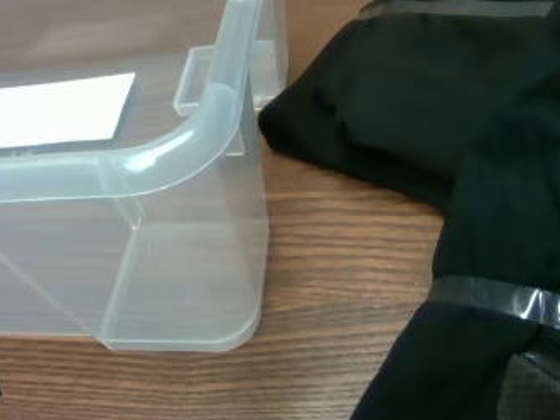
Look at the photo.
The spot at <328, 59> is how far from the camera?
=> 13.2 in
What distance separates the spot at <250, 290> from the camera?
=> 9.1 in
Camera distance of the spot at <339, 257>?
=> 10.9 in
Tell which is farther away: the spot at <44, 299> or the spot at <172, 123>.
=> The spot at <172, 123>
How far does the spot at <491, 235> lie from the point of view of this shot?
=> 8.9 in
